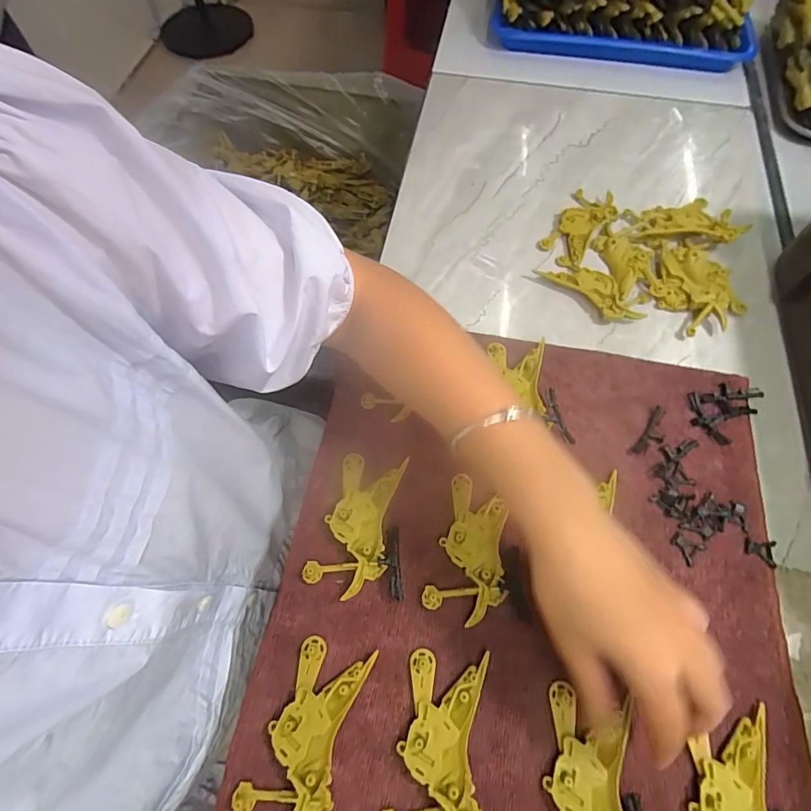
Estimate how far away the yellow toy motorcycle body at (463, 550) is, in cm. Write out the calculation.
Endpoints: (499, 499), (465, 627)
True size ≈ 9.4 cm
Size in the image = √((499 − 465)² + (627 − 499)²) = 132 px
Focal length ≈ 450 px
Distance = focal length × true size / size in the image = 450 × 9.4 / 132 = 32.0 cm
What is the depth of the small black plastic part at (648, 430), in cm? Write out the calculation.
Endpoints: (660, 405), (634, 454)
True size ≈ 4.4 cm
Size in the image = √((660 − 634)² + (454 − 405)²) = 55 px
Distance = focal length × true size / size in the image = 450 × 4.4 / 55 = 36.0 cm
